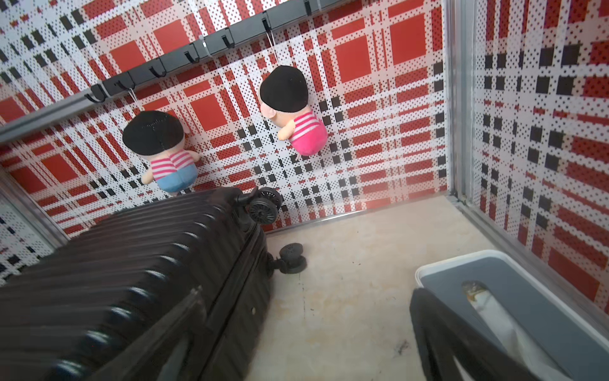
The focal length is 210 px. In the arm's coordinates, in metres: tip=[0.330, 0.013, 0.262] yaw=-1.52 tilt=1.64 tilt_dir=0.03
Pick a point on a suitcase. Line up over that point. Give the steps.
Suitcase: at (144, 302)
Where the gripper would land: below the picture
Error right in the picture: about -0.185 m
Error up in the picture: about 0.087 m
Picture right, in the arm's axes = (cos(yaw), sin(yaw)) = (cos(-1.52), sin(-1.52)) = (0.051, -0.999)
Picture up, in the arm's axes = (-sin(yaw), cos(yaw)) = (0.999, 0.051)
Move = error right * picture right + error up * picture up = -0.185 * (0.051, -0.999) + 0.087 * (0.999, 0.051) = (0.077, 0.189) m
New position = tip + move = (0.330, 0.013) + (0.077, 0.189) = (0.407, 0.202) m
Length of the move = sqrt(0.077^2 + 0.189^2) = 0.204 m
Already lined up (within 0.02 m)? 0.204 >= 0.02, so no
